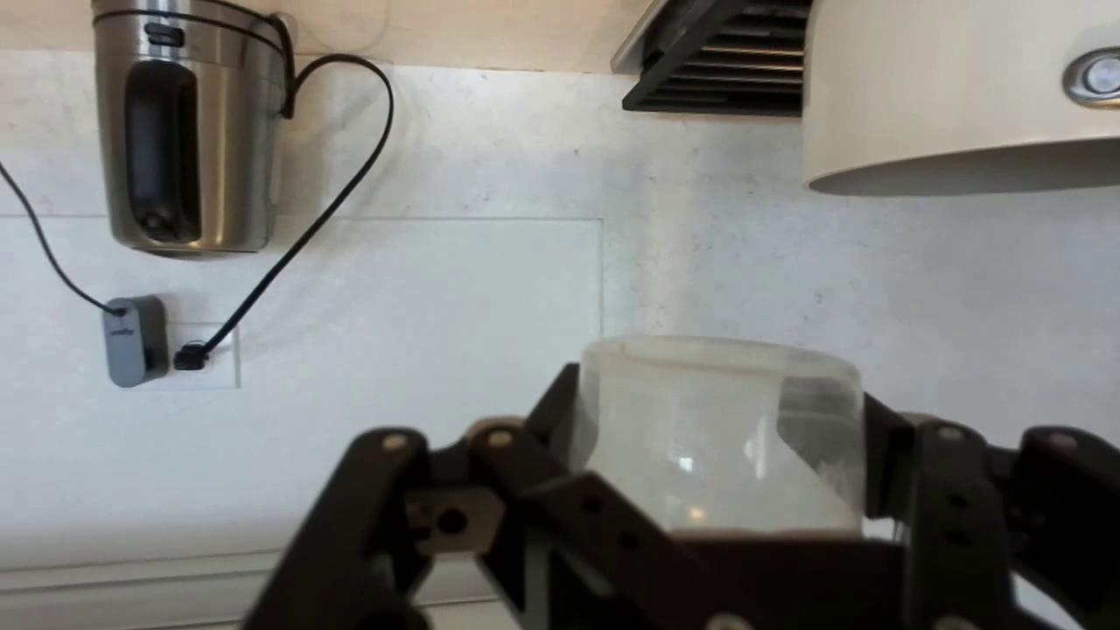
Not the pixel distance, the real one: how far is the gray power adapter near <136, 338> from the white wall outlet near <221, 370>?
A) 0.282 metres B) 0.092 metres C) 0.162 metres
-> B
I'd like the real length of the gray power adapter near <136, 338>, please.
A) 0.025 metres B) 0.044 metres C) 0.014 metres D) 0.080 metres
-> D
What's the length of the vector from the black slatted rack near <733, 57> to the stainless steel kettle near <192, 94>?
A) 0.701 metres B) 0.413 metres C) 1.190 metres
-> B
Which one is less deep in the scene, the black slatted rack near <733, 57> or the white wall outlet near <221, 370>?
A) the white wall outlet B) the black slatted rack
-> B
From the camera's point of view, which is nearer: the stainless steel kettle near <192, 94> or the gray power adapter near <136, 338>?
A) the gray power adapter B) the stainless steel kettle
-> B
